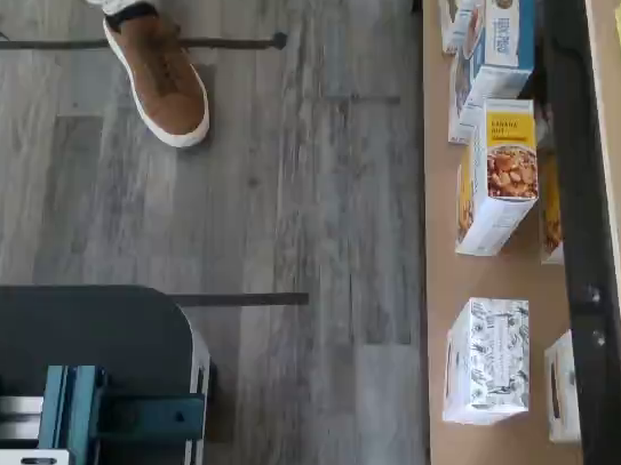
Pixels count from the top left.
the spot at [124, 27] observed depth: 111 centimetres.
the spot at [13, 15] observed depth: 122 centimetres.
the spot at [348, 11] distance from lens: 117 centimetres.
the spot at [71, 271] camera distance: 106 centimetres.
sensor-to-spot at [74, 231] distance: 108 centimetres.
